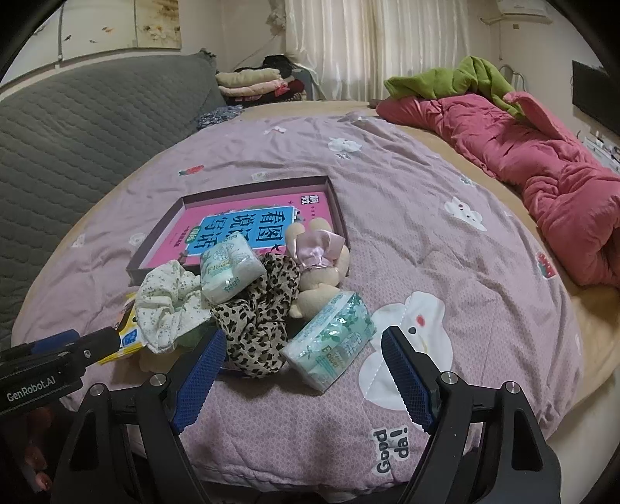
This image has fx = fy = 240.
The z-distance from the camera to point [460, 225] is 0.32 m.
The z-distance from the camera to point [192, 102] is 1.07 m.
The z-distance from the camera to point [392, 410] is 0.16 m.
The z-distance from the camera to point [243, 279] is 0.19 m.
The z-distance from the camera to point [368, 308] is 0.24 m.
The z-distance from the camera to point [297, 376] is 0.19 m.
